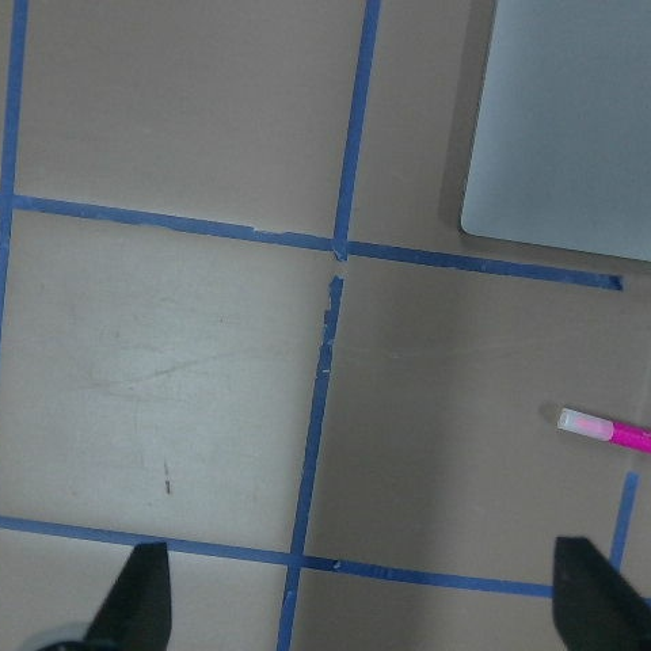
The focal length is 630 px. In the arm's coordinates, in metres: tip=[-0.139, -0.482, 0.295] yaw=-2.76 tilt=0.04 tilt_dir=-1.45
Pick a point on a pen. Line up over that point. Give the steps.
Pen: at (617, 433)
Going straight down, the gripper lands at: (325, 374)
Gap right in the picture ≈ 0.211 m
Gap up in the picture ≈ -0.046 m
Picture right, in the arm's axes = (cos(yaw), sin(yaw)) = (cos(-2.76), sin(-2.76)) = (-0.928, -0.372)
Picture up, in the arm's axes = (-sin(yaw), cos(yaw)) = (0.372, -0.928)
Move = gap right × picture right + gap up × picture up = 0.211 × (-0.928, -0.372) + (-0.046) × (0.372, -0.928) = (-0.213, -0.036) m
Target = tip + move = (-0.139, -0.482) + (-0.213, -0.036) = (-0.352, -0.518) m
Distance to move = √((-0.213)² + (-0.036)²) = 0.216 m
Lined up already (within 0.02 m)? 0.216 ≥ 0.02, so no
